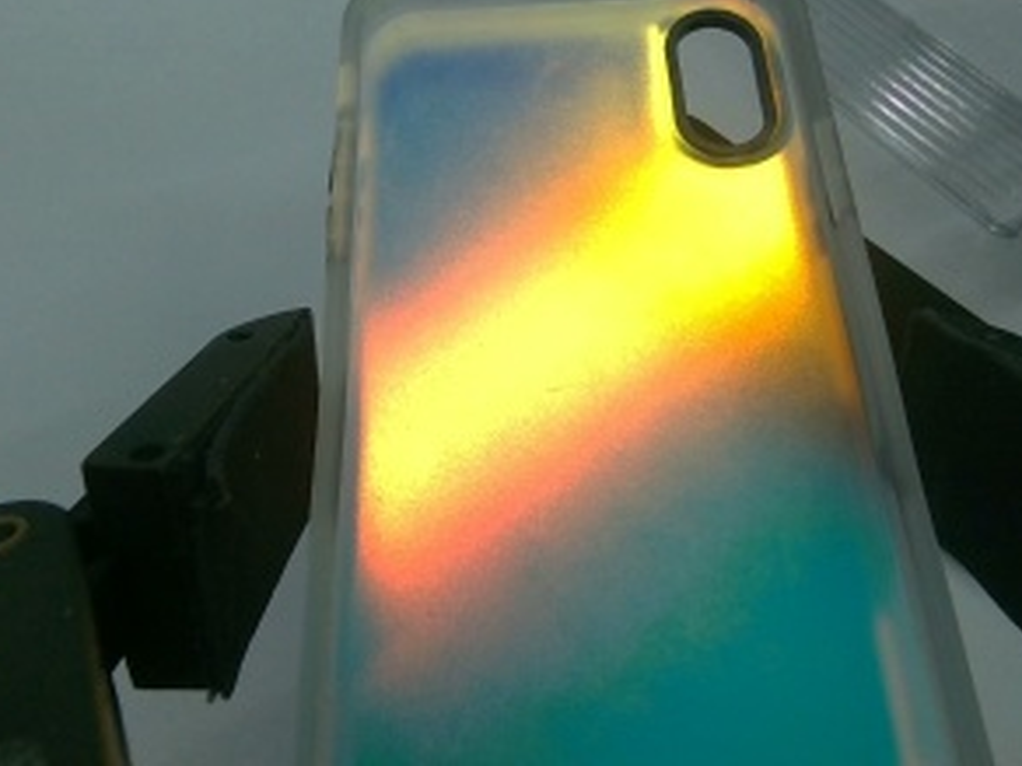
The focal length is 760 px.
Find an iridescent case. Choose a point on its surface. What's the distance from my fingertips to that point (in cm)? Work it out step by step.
Where the fingertips would meet: at (597, 390), depth ~ 11.2 cm
Iridescent case: at (628, 582), depth ~ 7.7 cm
Ahead = object depth - fingertip depth = 7.7 - 11.2 = -3.5 cm
Right of the fingertips ~ 0.0 cm
Down from the fingertips ~ 1.8 cm
Total distance = sqrt(ahead**2 + right**2 + down**2) = sqrt((-3.5)**2 + 0.0**2 + 1.8**2) = 3.9 cm
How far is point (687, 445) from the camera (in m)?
0.082
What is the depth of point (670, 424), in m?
0.083
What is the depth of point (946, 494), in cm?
8.8
